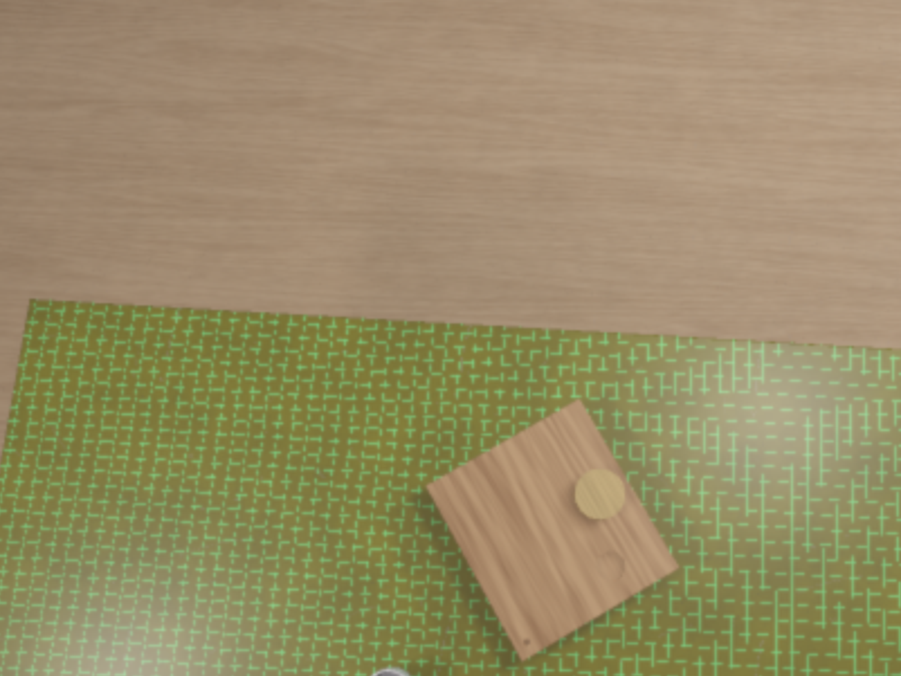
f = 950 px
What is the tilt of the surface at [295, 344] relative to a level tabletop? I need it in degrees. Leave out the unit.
0
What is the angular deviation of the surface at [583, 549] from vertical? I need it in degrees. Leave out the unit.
90
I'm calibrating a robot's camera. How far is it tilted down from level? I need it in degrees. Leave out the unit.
75
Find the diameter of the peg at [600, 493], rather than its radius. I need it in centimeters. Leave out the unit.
4.6
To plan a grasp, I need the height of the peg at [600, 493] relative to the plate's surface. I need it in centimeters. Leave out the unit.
1.0
